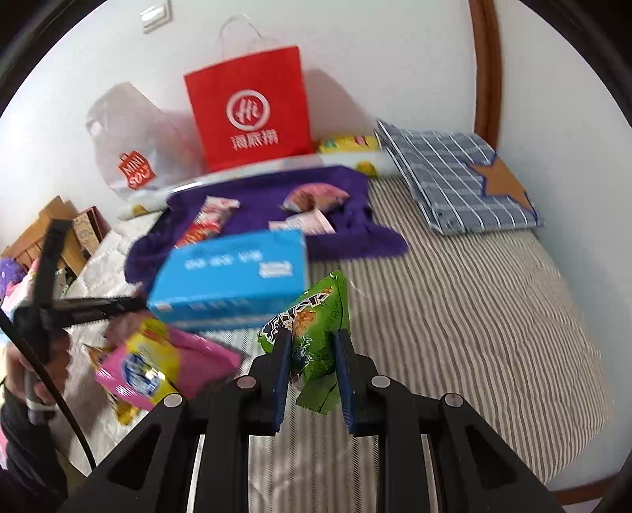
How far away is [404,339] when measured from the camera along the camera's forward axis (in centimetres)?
20.7

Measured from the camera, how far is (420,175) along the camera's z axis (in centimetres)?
32.2

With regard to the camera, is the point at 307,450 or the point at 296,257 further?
the point at 296,257

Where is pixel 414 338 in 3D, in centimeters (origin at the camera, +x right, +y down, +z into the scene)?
(9.5, 5.9, 20.6)

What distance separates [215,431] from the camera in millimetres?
52

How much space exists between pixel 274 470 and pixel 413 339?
16.4 cm

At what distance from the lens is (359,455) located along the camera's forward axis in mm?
142

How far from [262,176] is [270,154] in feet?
0.236

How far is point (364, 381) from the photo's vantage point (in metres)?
0.077

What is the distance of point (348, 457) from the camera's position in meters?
0.142

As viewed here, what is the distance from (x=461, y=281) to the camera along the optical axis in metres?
0.244

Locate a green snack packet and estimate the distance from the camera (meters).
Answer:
[312,316], 0.121 meters

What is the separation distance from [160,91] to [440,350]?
76.4cm

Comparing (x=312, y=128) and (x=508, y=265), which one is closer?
(x=508, y=265)

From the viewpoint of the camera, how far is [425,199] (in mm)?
324

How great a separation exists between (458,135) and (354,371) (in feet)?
1.888

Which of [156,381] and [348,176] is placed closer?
[156,381]

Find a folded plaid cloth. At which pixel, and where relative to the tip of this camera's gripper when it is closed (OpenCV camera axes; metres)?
[454,178], offset (0.251, -0.206, 0.221)

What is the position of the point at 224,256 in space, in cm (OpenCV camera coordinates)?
(-8.3, -1.7, 22.1)
